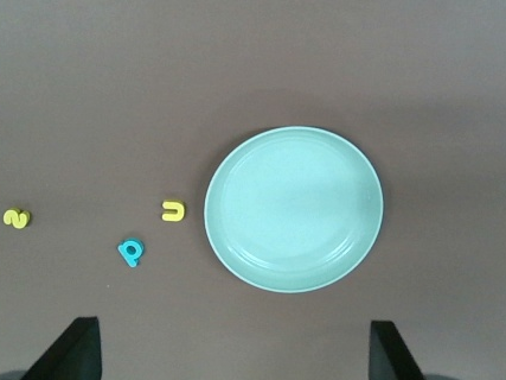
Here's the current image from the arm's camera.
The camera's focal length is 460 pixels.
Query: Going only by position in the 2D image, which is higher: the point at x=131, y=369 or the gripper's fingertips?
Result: In the 2D image, the gripper's fingertips appear higher than the point at x=131, y=369.
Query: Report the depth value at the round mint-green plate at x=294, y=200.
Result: Roughly 21 in.
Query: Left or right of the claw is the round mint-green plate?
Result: The answer is right.
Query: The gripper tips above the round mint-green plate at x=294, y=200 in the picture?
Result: No.
